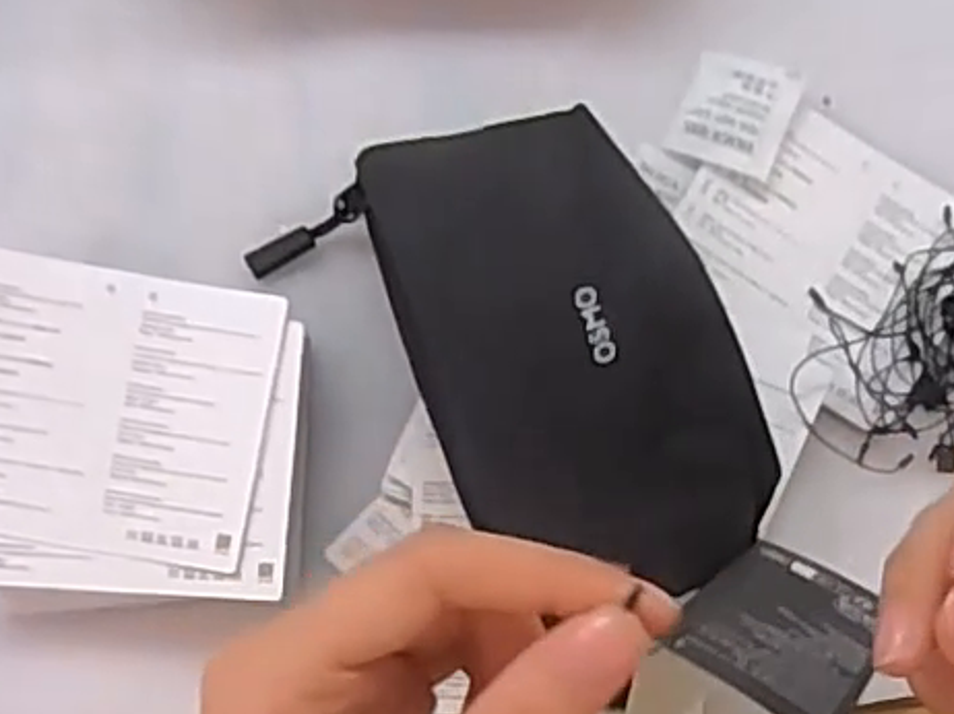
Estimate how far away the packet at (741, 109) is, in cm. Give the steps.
Opposite edges: (758, 60), (713, 167)
Physical size ≈ 4.1 cm
Size in pixels = √((758 − 713)² + (167 − 60)²) = 116 px
Focal length ≈ 1180 px
Distance = focal length × physical size / size in pixels = 1180 × 4.1 / 116 = 41.7 cm
